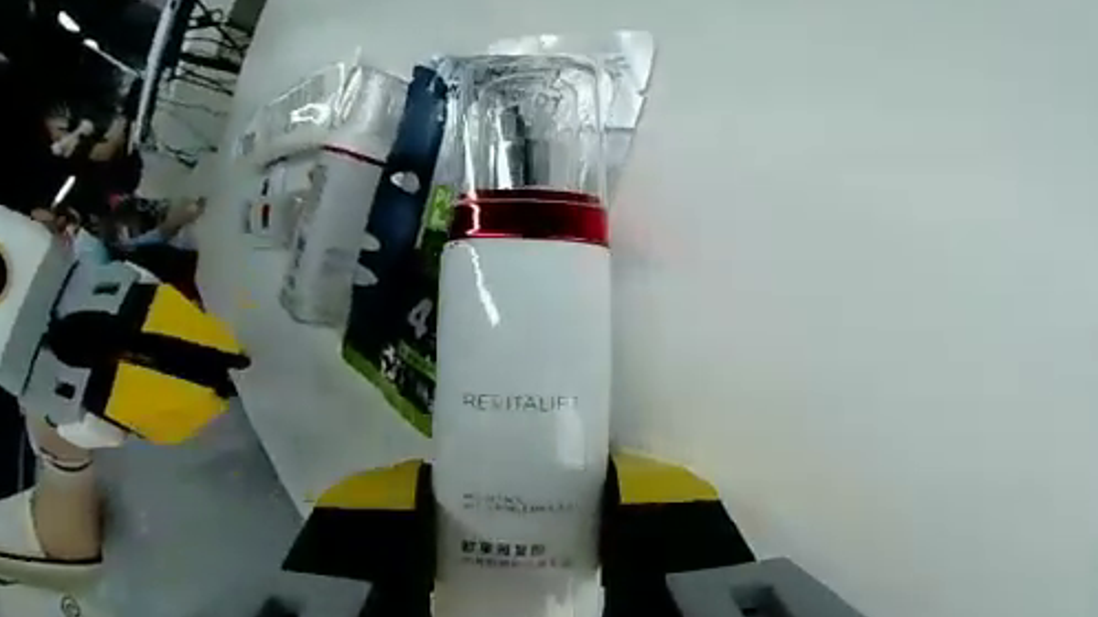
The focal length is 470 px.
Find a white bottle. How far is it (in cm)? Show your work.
Pixel: (528, 311)
Edge pixels: (437, 381), (609, 381)
Span in the image = 609 - 437 = 172 px
Physical span ≈ 3.6 cm
Distance = focal length · physical span / span in the image = 470 · 3.6 / 172 = 9.8 cm
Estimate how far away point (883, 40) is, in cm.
8.2
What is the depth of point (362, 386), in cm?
21.1
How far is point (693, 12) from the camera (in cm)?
11.9
